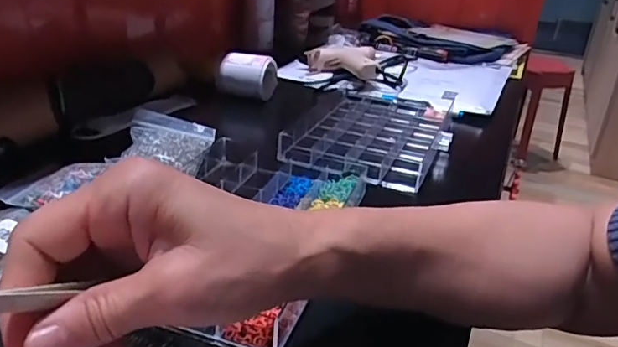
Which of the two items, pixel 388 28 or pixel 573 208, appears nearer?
pixel 573 208

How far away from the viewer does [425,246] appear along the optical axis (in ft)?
0.88

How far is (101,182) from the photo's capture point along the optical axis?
0.21 meters

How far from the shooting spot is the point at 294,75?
0.75 metres

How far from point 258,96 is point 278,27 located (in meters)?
0.29

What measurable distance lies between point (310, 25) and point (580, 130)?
6.540ft

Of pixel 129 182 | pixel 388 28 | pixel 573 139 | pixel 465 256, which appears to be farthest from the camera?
pixel 573 139

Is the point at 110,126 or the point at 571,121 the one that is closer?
the point at 110,126

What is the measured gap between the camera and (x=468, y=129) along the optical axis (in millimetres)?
629

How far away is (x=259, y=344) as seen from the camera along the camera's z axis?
0.934ft

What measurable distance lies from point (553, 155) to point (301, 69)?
5.878 ft

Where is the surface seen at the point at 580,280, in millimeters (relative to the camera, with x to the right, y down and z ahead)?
(161, 63, 306)

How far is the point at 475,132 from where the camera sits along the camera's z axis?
631 mm

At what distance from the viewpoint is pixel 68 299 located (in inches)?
8.03

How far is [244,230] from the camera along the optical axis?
8.44 inches

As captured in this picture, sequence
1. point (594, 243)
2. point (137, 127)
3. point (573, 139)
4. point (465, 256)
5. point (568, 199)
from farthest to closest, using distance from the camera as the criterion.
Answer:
point (573, 139), point (568, 199), point (137, 127), point (594, 243), point (465, 256)

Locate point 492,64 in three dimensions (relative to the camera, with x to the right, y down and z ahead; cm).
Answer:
(28.0, -16.7, 78.8)

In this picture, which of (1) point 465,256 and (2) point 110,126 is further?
(2) point 110,126

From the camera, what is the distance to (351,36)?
895 millimetres

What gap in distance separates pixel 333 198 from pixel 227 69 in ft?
0.89

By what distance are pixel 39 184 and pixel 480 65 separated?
2.075 feet

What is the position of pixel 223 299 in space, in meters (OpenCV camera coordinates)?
(-0.034, 0.050, 0.206)

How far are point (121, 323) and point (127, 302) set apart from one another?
0.01 meters
